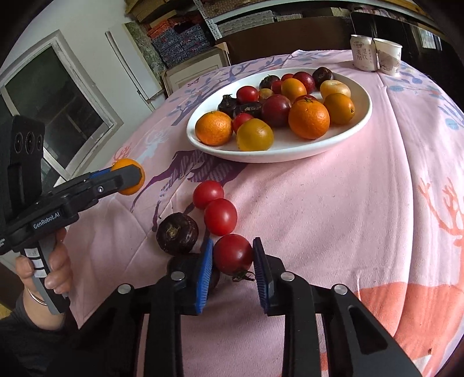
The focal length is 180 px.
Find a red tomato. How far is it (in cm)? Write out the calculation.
Position in the image: (233, 254)
Endpoints: (231, 233), (233, 277)
Apparent size = √((233 − 231)² + (277 − 233)²) = 44 px
Real size ≈ 3.0 cm
Distance from the camera = focal length × real size ÷ apparent size = 180 × 3.0 ÷ 44 = 12.3 cm
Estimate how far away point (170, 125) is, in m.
0.373
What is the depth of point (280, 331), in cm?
8.9
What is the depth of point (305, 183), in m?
0.153
